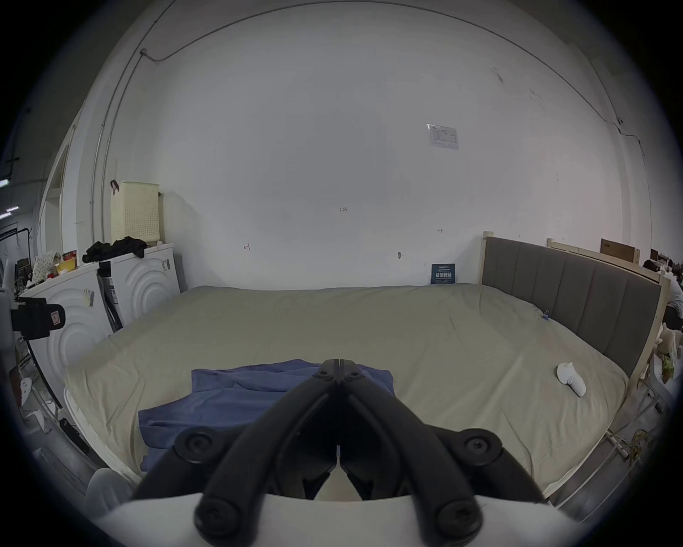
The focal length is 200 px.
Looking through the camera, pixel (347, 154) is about 1071 mm away.
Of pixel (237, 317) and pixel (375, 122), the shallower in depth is pixel (237, 317).
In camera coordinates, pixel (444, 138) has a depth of 1009 mm.
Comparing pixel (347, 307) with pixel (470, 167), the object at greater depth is pixel (470, 167).
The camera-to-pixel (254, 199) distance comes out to 1147 mm.
